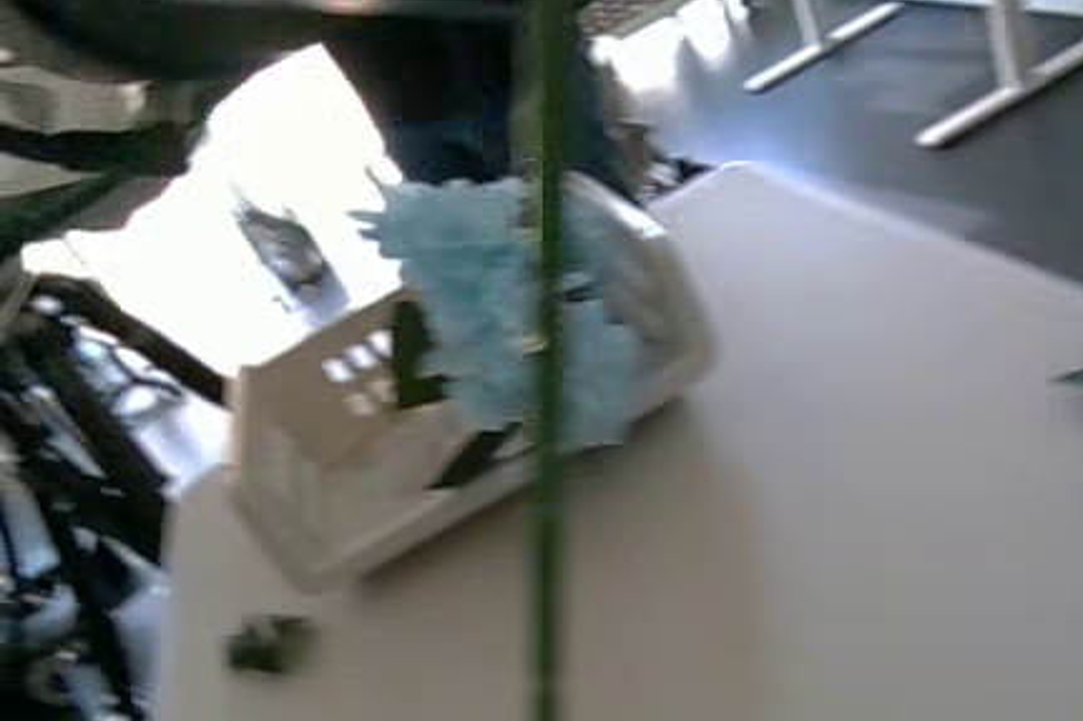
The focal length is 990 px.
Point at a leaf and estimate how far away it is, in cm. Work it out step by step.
Position in the image: (413, 335)
Opposite edges: (411, 302), (421, 404)
Size in pixels = √((421 - 411)² + (404 - 302)²) = 102 px
Real size ≈ 7.9 cm
Depth = focal length · real size / size in pixels = 990 · 7.9 / 102 = 76.7 cm
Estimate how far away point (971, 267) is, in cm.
72.6
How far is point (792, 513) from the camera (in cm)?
60.7
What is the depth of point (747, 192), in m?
1.003
